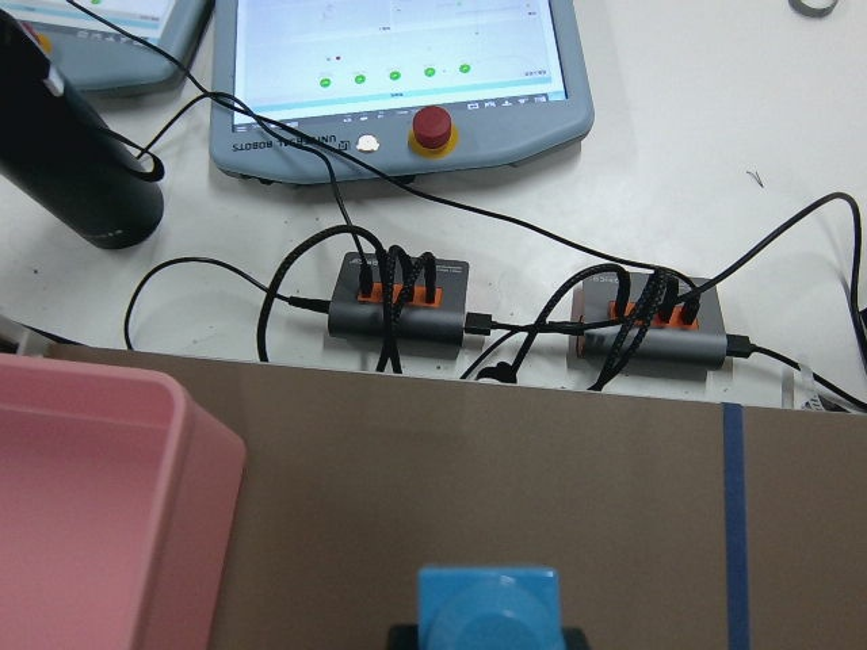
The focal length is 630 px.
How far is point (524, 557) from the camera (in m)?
0.308
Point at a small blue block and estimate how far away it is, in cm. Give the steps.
Location: (488, 605)
Opposite edges: (417, 608), (560, 608)
Size in pixels = 560 - 417 = 143 px
True size ≈ 3.2 cm
Depth = focal length × true size / size in pixels = 630 × 3.2 / 143 = 14.1 cm
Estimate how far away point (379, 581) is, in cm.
30.5
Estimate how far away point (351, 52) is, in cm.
51.7
